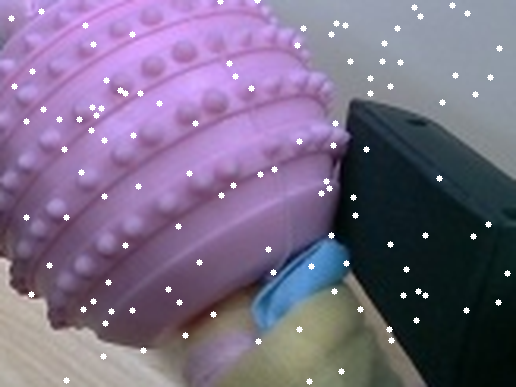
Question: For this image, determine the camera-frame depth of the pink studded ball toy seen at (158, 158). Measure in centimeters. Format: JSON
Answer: {"estimate_cm": 8.3}

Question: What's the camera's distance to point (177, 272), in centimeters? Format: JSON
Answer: {"estimate_cm": 8.4}

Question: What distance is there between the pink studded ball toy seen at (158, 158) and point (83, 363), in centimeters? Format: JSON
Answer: {"estimate_cm": 14.9}

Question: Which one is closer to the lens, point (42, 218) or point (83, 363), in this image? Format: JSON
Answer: {"estimate": "point (42, 218)"}

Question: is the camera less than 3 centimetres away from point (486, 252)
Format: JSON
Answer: {"estimate": false}

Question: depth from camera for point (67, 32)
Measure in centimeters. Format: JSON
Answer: {"estimate_cm": 8.7}

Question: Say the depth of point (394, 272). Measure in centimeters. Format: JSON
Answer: {"estimate_cm": 9.2}

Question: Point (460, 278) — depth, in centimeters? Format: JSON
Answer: {"estimate_cm": 8.1}

